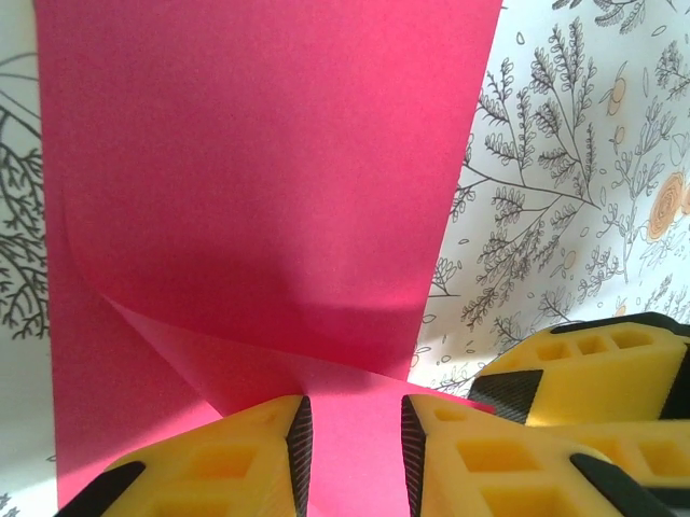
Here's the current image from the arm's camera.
Out of the spot at pixel x=437, y=350 and the spot at pixel x=98, y=353, closest to the camera is the spot at pixel x=98, y=353.
From the lens, the paper near x=259, y=183 is about eighty-six millimetres away.
Measured from the camera, the spot at pixel x=35, y=129 is sixty-three millimetres away.
The spot at pixel x=37, y=148 lies at roughly sixty-four millimetres from the camera.
